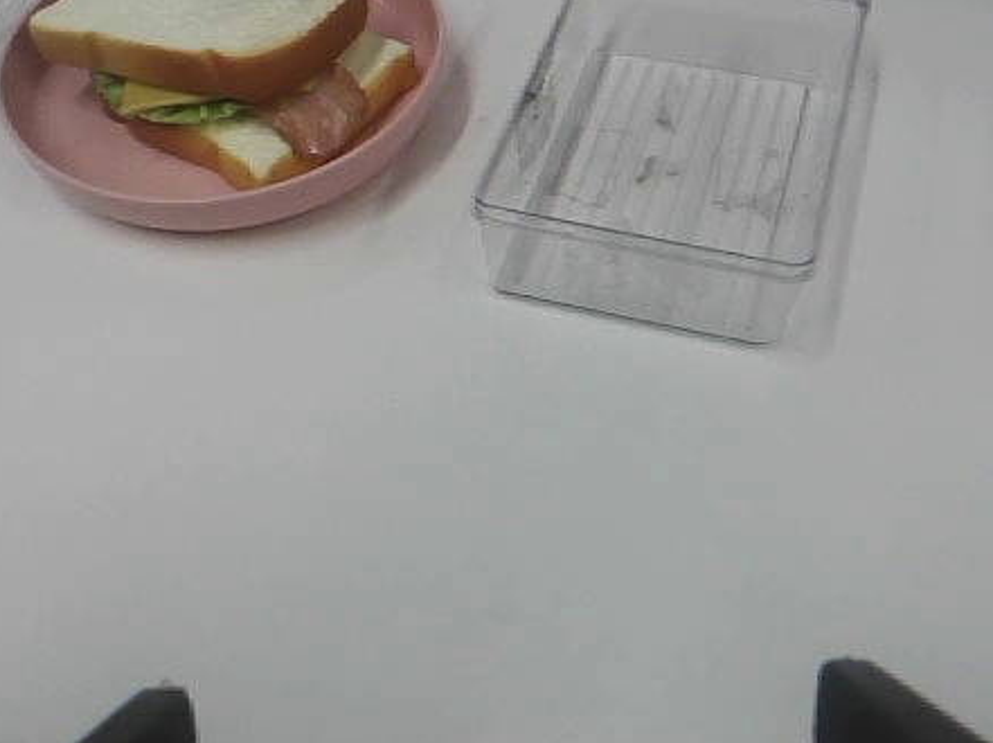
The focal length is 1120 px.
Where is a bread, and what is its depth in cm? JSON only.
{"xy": [235, 28], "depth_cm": 47.6}
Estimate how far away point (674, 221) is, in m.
0.486
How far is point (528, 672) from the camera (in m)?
0.365
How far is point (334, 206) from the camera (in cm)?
49.4
